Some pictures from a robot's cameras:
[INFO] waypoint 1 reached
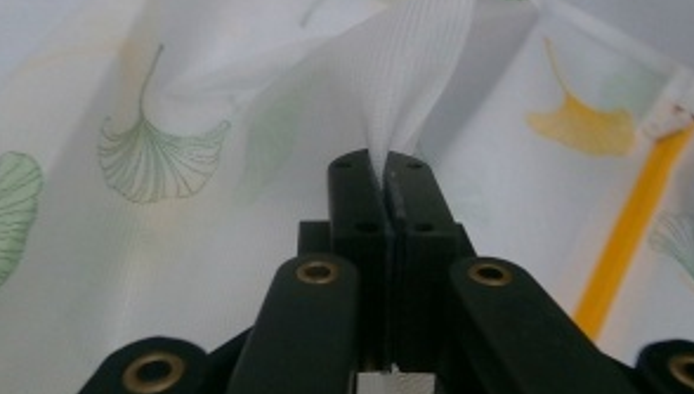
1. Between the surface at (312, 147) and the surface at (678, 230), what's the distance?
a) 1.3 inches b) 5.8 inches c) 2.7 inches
b) 5.8 inches
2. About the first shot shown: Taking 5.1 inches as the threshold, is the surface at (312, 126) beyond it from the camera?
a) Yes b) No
a) Yes
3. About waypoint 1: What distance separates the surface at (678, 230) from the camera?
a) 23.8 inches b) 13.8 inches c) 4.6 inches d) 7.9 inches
d) 7.9 inches
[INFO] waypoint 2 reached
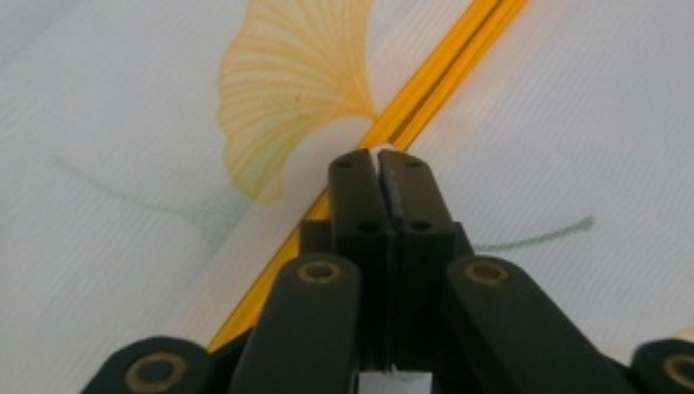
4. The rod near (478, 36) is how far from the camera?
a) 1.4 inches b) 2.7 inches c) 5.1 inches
c) 5.1 inches
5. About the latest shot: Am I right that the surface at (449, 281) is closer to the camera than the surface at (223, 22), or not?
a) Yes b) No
a) Yes
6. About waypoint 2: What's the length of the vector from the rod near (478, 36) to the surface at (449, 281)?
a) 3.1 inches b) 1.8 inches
a) 3.1 inches
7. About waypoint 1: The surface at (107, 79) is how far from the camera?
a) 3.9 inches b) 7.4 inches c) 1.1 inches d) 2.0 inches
b) 7.4 inches
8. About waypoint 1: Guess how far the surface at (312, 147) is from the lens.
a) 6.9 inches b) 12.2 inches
a) 6.9 inches
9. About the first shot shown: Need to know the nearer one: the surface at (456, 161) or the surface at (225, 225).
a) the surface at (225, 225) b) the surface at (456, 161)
a) the surface at (225, 225)
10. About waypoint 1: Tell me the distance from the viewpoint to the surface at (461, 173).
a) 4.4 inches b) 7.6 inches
b) 7.6 inches
